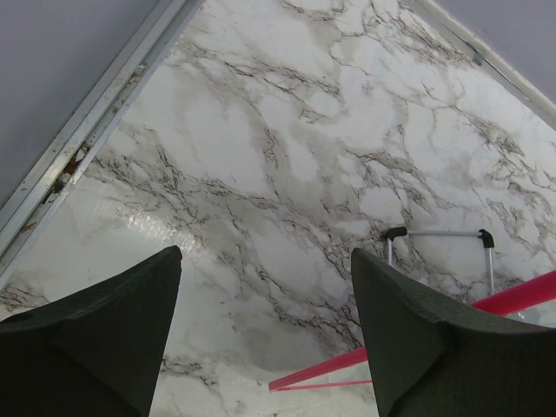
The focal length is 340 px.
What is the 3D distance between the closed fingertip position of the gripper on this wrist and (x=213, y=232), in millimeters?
167

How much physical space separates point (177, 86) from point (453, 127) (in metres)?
0.329

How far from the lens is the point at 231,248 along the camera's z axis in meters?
0.311

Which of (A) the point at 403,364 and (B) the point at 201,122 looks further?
(B) the point at 201,122

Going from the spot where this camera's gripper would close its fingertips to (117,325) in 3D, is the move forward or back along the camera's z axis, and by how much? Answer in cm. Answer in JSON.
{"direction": "back", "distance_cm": 5.8}

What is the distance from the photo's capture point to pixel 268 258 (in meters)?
0.321

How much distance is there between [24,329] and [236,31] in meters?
0.343

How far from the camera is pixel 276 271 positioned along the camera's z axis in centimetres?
32.2

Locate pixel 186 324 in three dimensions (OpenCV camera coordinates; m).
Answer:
(-0.081, 0.096, 0.290)

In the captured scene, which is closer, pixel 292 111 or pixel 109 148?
pixel 109 148

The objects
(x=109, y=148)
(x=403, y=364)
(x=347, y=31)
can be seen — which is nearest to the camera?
(x=403, y=364)

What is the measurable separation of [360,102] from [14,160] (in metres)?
0.329

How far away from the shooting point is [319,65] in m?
0.366

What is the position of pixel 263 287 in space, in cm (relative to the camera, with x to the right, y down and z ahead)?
(-1.6, 6.9, 31.6)

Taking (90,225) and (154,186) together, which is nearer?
(90,225)

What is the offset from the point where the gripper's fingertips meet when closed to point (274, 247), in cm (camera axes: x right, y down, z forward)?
(0.1, 1.4, 17.5)

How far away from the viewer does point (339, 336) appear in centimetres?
33.5

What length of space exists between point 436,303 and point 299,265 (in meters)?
0.248

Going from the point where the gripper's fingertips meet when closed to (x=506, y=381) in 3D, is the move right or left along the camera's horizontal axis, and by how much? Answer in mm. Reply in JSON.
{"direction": "right", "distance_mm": 42}

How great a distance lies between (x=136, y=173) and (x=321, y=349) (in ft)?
0.773

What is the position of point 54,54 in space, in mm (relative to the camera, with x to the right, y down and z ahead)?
(-175, -122, 259)

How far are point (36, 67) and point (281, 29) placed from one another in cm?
22.7

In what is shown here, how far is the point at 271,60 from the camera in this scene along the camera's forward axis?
0.347 meters

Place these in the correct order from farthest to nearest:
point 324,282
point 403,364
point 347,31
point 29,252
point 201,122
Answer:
point 347,31, point 324,282, point 201,122, point 29,252, point 403,364

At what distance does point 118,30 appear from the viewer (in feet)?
1.022

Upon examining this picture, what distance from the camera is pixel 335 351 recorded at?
332 millimetres

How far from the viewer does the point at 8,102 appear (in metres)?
0.242
